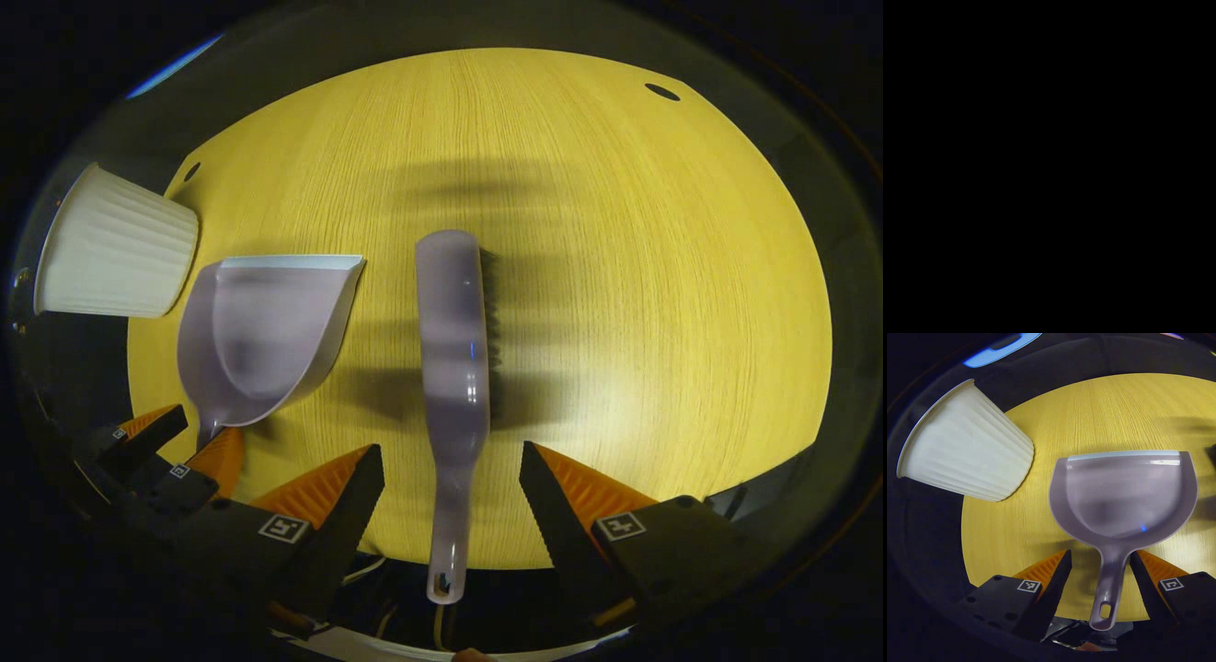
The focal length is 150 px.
- Length of the straight line joining the surface at (1006,503) and the surface at (1123,473) in cm? Just the number.
= 21.4
- Where along the depth axis is the surface at (1143,523), counting from the camera in cm? Just the number.
= 13.8
- Quick one: depth of the dustpan located at (1123,495) in cm? Just the number.
= 15.9
